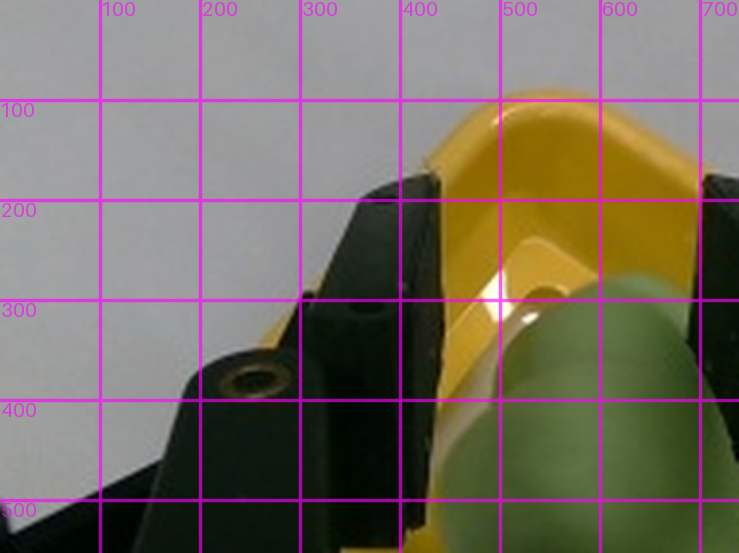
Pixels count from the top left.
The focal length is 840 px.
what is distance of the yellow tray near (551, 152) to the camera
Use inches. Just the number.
6.0
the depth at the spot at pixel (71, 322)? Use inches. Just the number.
6.8
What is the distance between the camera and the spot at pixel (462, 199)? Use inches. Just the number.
5.9
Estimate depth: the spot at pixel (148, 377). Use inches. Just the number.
6.6
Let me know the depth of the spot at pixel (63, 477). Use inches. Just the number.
6.4
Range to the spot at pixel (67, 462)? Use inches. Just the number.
6.4
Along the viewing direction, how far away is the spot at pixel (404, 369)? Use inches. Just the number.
3.0
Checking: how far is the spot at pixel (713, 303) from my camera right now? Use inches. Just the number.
3.6
